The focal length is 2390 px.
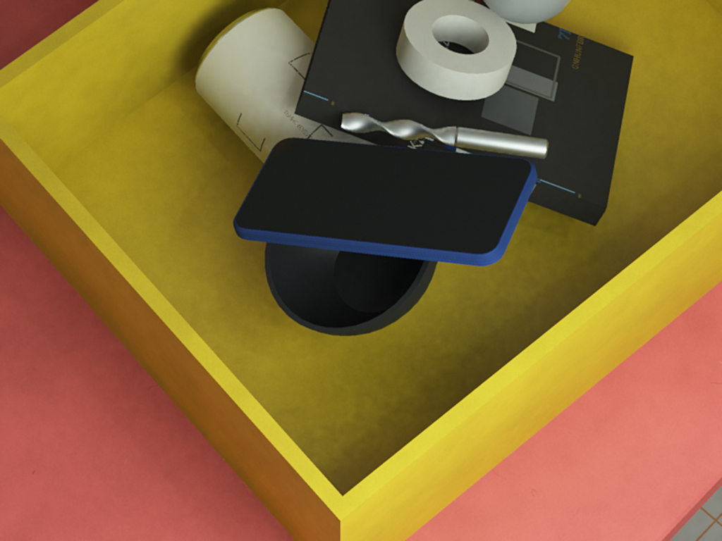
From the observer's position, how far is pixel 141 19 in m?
1.283

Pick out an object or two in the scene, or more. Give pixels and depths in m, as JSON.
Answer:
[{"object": "phone", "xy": [387, 201], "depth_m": 1.209}, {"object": "book", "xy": [531, 101], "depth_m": 1.312}]

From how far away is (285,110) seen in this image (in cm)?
128.9

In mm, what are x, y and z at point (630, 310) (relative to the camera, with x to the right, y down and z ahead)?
(138, 20, 1227)

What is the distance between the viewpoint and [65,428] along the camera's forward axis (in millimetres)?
1284

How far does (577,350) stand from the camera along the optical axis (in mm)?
1213

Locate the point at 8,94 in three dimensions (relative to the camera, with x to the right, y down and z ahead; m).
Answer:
(-0.183, -0.092, 1.243)

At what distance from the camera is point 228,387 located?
1.166m

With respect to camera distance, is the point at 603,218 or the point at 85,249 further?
the point at 603,218

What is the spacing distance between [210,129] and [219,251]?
7.7cm

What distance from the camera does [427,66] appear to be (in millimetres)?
1273

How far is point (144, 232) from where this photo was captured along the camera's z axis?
1329mm

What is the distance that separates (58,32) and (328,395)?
9.50 inches

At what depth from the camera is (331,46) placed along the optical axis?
1289 millimetres

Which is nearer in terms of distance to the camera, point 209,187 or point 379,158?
point 379,158

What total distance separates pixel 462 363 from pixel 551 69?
0.174 meters

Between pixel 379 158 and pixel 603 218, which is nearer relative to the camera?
pixel 379 158

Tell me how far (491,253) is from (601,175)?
0.497 ft
